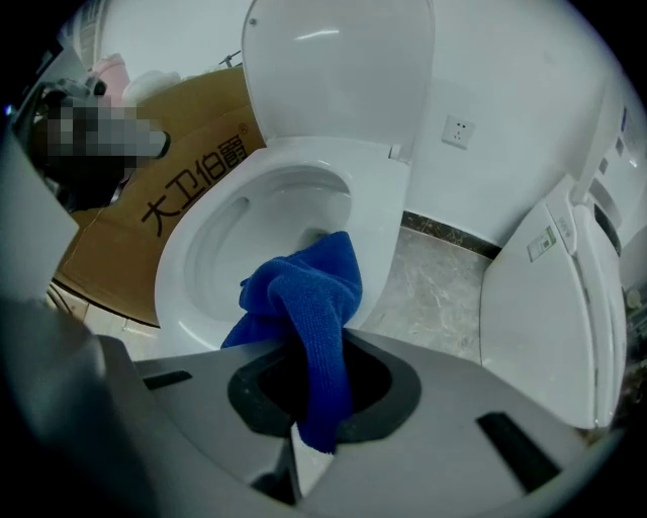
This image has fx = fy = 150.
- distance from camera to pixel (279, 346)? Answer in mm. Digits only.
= 76
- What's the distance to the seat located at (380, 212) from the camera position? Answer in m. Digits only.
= 0.189
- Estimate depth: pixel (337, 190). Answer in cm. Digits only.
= 34.7
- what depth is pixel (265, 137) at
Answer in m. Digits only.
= 0.327
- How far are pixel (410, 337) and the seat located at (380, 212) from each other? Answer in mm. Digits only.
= 477
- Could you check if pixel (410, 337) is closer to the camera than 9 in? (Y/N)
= N
